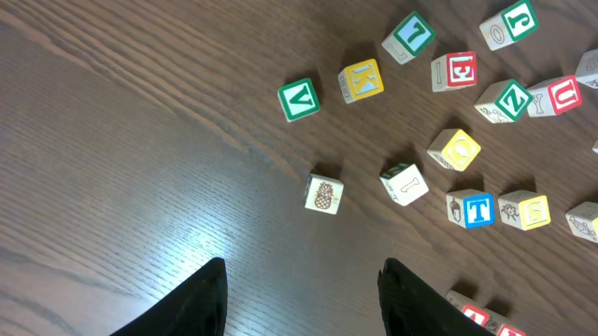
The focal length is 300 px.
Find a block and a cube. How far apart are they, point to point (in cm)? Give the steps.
Block: at (409, 38), depth ≈ 27.1 cm
Cube: at (404, 182), depth ≈ 28.4 cm
Difference across the image ≈ 13.0 cm
Depth difference = 28.4 − 27.1 = 1.3 cm
Straight-line distance = √(difference across the image² + depth difference²) = √(13.0² + 1.3²) = 13.1 cm
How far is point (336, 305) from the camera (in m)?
0.324
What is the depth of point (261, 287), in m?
0.315
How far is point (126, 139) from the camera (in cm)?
28.9
